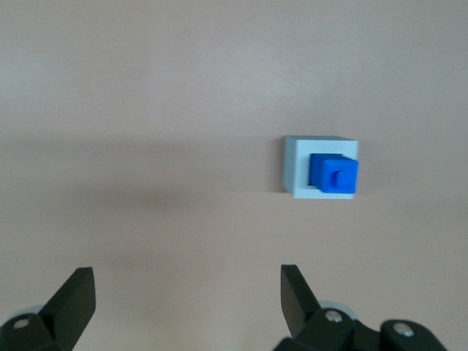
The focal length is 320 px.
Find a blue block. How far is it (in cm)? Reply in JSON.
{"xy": [332, 175], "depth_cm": 41.9}
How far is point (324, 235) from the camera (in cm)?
57.3
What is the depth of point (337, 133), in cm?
54.4
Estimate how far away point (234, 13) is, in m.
0.515
